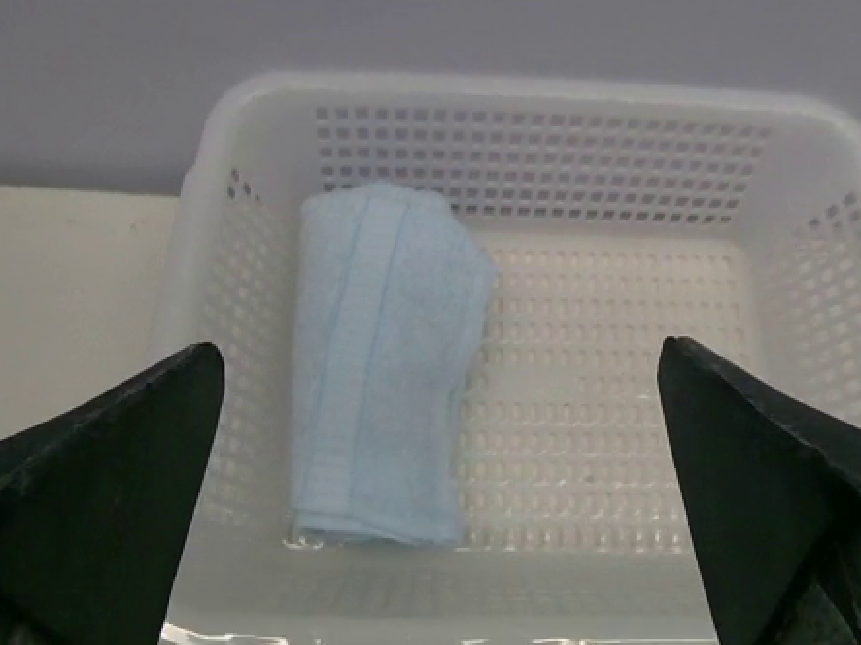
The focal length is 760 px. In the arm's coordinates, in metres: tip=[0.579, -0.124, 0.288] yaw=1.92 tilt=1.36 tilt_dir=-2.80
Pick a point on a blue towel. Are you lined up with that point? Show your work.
Blue towel: pixel (397, 282)
Spot straight below the gripper: (432, 517)
Gap right in the image ≈ -0.020 m
Gap up in the image ≈ 0.103 m
Image right, in the arm's axes = (cos(yaw), sin(yaw)) = (cos(1.92), sin(1.92)) = (-0.342, 0.940)
Image up, in the arm's axes = (-sin(yaw), cos(yaw)) = (-0.940, -0.342)
Move = gap right × image right + gap up × image up = -0.020 × (-0.342, 0.940) + 0.103 × (-0.940, -0.342) = (-0.090, -0.054) m
New position = tip + move = (0.579, -0.124) + (-0.090, -0.054) = (0.489, -0.178) m
Distance to move = √((-0.090)² + (-0.054)²) = 0.105 m
Lined up (within 0.02 m)? 0.105 ≥ 0.02, so no
